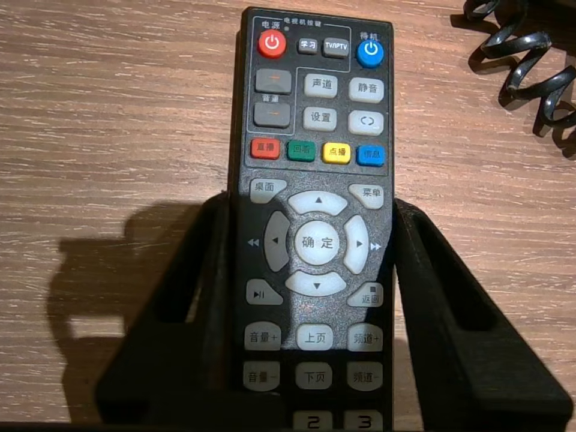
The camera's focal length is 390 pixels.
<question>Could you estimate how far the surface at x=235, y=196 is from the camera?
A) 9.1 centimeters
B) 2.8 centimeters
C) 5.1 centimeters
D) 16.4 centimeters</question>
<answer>A)</answer>
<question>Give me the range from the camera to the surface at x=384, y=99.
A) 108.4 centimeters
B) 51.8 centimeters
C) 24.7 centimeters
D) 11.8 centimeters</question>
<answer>D)</answer>
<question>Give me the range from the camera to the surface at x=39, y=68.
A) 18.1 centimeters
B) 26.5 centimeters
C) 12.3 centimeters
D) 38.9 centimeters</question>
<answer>C)</answer>
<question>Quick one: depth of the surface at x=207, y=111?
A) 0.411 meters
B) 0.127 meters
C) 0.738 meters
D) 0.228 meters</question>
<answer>B)</answer>
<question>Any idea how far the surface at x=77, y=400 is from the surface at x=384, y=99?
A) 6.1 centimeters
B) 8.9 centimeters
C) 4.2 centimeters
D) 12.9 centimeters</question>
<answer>D)</answer>
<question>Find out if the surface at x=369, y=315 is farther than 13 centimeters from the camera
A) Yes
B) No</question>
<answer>B)</answer>
